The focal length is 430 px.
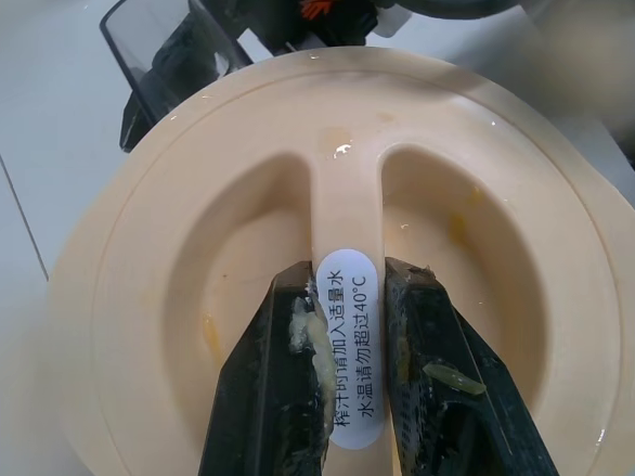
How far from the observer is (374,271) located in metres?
0.09

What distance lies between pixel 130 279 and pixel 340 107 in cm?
6.5

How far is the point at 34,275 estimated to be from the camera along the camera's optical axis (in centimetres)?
27.6

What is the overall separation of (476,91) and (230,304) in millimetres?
84

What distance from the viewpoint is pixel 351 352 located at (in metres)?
0.09

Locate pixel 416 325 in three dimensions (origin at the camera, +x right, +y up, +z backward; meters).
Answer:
(0.016, -0.015, -0.071)

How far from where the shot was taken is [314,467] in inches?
2.34

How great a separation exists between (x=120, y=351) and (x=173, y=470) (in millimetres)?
29

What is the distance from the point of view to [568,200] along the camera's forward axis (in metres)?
0.10

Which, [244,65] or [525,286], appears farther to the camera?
[244,65]

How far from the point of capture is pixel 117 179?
0.10 meters

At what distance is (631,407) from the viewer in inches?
3.59

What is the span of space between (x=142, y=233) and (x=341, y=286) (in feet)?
0.16

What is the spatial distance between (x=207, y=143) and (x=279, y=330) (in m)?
0.06

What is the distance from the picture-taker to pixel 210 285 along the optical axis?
113mm

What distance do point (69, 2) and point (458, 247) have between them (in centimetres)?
33.8

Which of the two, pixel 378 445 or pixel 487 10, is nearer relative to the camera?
pixel 378 445

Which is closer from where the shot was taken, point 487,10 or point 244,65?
point 487,10

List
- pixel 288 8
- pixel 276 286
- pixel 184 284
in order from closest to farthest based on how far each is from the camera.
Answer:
pixel 276 286 < pixel 184 284 < pixel 288 8

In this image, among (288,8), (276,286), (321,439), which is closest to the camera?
(321,439)

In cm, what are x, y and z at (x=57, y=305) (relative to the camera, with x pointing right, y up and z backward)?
(-6.1, -1.6, -9.8)

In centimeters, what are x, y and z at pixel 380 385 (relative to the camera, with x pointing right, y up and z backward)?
(1.3, -3.0, -8.6)

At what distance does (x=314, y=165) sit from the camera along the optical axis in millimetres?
99
